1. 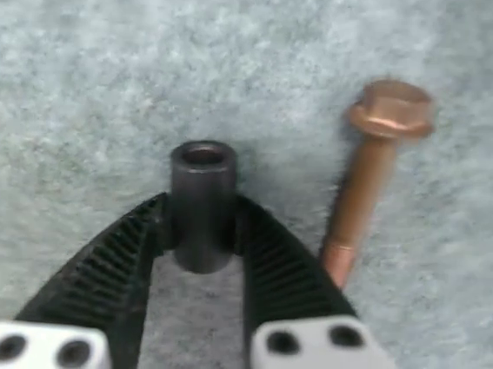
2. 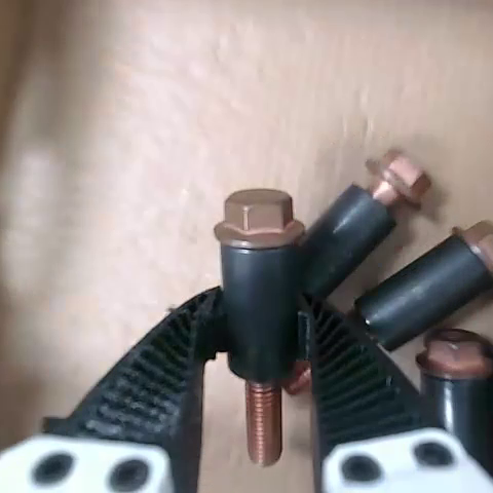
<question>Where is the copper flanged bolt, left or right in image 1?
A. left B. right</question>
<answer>B</answer>
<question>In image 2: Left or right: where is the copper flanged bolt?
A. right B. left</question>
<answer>A</answer>
